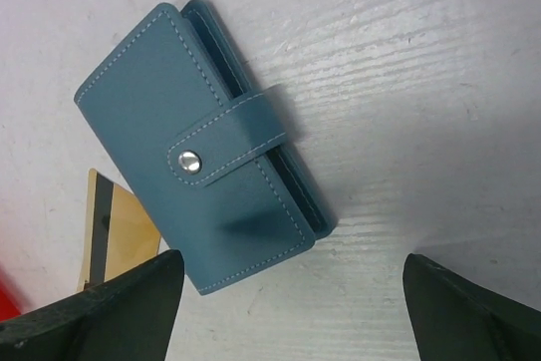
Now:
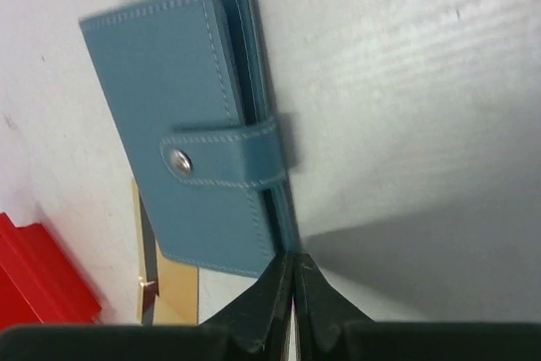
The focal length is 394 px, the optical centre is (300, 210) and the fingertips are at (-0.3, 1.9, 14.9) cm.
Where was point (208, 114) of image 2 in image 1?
[201, 109]
